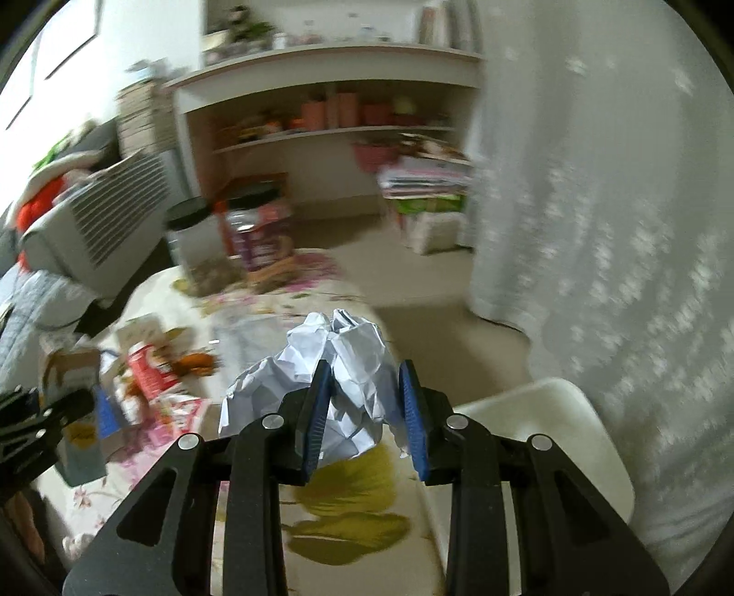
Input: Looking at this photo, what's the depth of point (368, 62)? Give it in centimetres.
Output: 60.7 cm.
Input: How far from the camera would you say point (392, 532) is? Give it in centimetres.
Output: 17.9 cm.
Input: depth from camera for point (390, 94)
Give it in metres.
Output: 0.953 m.
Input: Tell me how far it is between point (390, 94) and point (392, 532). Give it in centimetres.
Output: 131.4 cm.
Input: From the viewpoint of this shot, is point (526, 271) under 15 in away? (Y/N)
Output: N.
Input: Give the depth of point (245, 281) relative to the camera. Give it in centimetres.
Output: 47.4 cm.
